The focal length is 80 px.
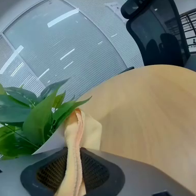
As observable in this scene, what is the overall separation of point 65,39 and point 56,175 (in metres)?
1.239

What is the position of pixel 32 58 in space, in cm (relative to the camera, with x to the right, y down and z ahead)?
(-79.5, -56.2, 73.8)

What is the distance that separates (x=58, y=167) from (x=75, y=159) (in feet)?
0.086

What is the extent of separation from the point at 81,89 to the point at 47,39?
835mm

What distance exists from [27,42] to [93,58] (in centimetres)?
94.1

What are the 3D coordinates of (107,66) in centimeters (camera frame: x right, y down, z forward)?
(13.9, -43.3, 109.8)

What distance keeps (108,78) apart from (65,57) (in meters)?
0.640

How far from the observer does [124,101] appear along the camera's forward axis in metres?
0.280

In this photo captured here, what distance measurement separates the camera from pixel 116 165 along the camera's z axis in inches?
2.24

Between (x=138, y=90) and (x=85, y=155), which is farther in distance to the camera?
(x=138, y=90)

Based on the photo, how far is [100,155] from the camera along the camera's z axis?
0.076 m

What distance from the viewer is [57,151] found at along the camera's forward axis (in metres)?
0.075

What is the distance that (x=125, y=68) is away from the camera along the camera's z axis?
3.952 feet

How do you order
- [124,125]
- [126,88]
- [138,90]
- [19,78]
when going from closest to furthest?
1. [124,125]
2. [138,90]
3. [126,88]
4. [19,78]

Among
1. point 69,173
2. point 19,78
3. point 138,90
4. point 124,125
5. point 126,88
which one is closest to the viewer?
point 69,173

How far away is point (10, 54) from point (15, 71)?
30.0 centimetres

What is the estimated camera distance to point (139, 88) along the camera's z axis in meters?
0.289

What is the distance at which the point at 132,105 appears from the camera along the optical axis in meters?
0.237

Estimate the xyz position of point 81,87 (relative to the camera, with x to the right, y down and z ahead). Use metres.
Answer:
(-0.203, -0.144, 1.011)

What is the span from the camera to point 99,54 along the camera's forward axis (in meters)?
1.040

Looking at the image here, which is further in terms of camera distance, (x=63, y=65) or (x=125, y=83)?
(x=63, y=65)

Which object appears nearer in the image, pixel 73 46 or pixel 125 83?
pixel 125 83

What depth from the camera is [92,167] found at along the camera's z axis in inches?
2.62
